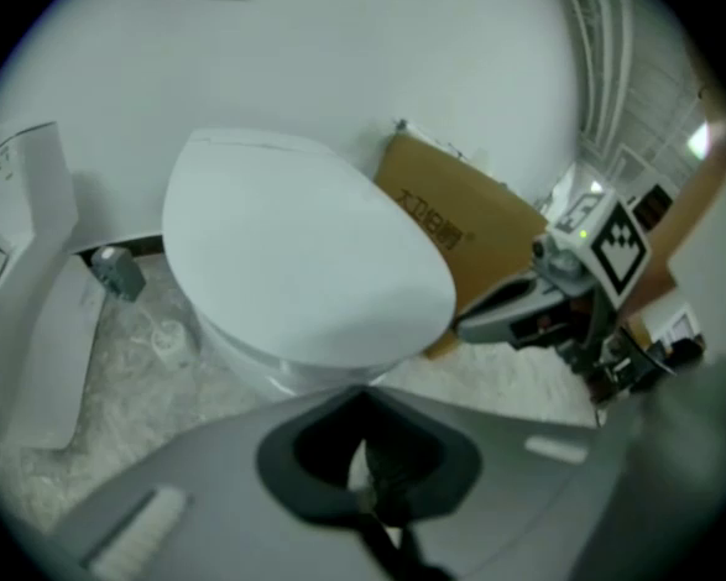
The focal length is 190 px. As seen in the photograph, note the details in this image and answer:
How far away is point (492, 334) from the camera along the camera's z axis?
143 mm

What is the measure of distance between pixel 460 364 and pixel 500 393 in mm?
334

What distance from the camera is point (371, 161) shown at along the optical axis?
78.8cm

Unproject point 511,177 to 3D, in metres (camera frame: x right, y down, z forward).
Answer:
(1.494, -1.151, 1.426)

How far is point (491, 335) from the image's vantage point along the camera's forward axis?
0.144 m

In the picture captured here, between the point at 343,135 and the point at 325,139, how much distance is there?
76 mm

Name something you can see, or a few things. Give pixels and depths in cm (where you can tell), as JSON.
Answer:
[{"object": "white toilet lid", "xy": [302, 268]}, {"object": "grey fitting", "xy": [119, 275]}, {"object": "tall cardboard box", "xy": [456, 226], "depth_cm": 56.9}]

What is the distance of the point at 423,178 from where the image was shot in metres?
0.637

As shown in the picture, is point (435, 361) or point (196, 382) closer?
point (196, 382)

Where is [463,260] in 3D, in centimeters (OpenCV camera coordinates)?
(32.9, -10.1, 56.8)

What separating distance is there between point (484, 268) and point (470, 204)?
8.26 inches

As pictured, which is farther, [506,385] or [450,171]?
[506,385]

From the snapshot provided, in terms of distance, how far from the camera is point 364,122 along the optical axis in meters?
0.623

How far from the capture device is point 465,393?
71.1 centimetres

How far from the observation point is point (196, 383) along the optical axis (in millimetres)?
366

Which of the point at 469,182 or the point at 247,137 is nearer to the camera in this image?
the point at 247,137

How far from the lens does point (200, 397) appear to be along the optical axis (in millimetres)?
353

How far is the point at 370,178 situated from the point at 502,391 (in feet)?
4.384
